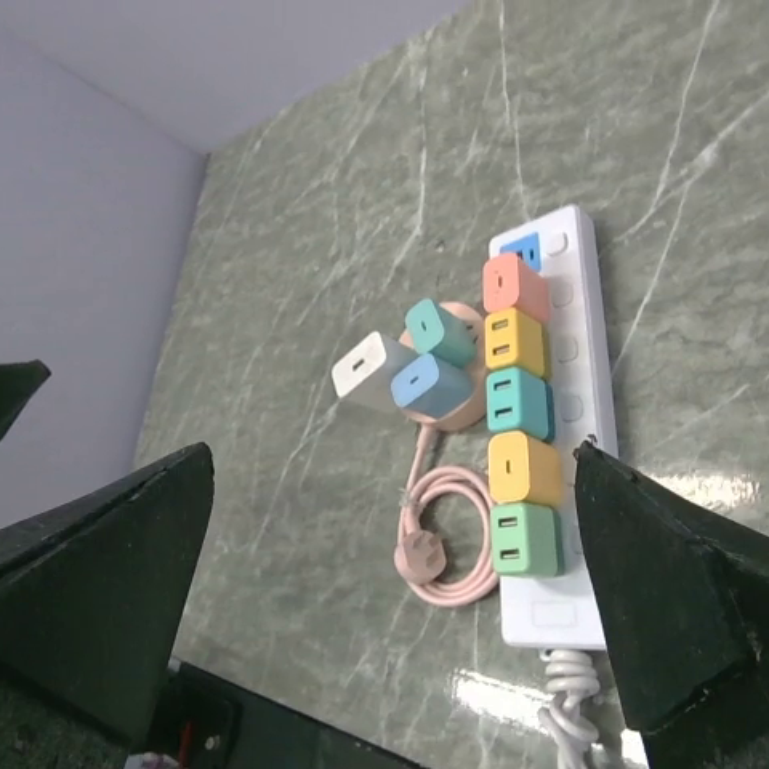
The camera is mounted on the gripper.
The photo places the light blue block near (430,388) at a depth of 441 mm.
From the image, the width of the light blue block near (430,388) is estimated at 49 mm.
